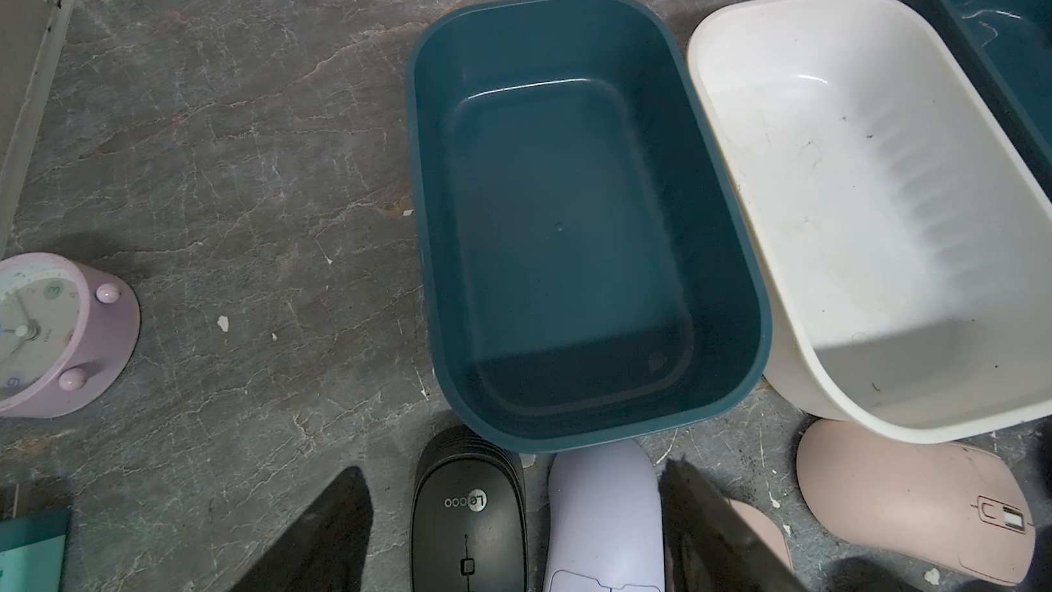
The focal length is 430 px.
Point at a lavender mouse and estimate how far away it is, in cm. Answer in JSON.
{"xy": [603, 544], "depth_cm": 20.4}
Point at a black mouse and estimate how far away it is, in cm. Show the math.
Pixel: (469, 544)
Edge pixels: (410, 540), (526, 540)
Size in the image = 526 - 410 = 116 px
Actual size ≈ 5.6 cm
Depth = focal length * actual size / size in the image = 430 * 5.6 / 116 = 20.8 cm
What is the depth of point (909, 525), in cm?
21.1
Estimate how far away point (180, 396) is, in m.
0.257
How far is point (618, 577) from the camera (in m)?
0.199
